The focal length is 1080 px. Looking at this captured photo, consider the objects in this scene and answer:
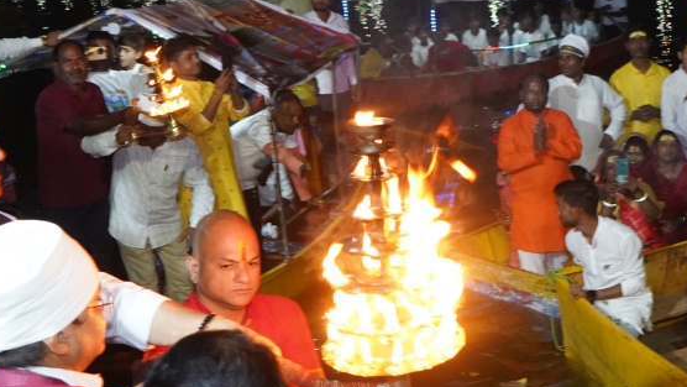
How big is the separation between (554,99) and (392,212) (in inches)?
248

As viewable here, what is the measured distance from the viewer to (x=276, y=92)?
7576 millimetres

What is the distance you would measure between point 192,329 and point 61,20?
1342 inches

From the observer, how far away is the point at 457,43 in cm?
1583

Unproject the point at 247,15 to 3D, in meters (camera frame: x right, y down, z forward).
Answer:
(-0.73, -1.38, 8.50)

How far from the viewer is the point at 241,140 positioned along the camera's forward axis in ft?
29.6

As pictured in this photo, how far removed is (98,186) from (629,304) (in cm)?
368

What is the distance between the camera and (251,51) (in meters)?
7.83

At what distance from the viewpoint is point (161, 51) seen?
23.2 ft

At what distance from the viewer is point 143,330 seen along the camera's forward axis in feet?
10.3

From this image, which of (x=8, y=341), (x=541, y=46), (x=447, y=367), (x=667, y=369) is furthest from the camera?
(x=541, y=46)

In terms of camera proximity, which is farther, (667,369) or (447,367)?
(447,367)

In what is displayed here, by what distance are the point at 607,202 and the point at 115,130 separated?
3331 millimetres

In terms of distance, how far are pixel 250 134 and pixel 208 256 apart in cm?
520

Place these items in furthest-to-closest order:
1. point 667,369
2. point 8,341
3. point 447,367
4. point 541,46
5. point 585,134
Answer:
1. point 541,46
2. point 585,134
3. point 447,367
4. point 667,369
5. point 8,341

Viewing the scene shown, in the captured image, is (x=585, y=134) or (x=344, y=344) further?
(x=585, y=134)

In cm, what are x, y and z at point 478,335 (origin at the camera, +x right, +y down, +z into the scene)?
(95, 100, 754)

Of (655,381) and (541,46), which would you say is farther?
(541,46)

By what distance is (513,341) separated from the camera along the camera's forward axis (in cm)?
739

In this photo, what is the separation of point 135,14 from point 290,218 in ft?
7.91

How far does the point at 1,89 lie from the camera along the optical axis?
22.4m

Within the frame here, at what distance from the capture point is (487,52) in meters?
15.7

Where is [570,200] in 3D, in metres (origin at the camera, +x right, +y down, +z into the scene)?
(1.34, 0.05, 6.29)
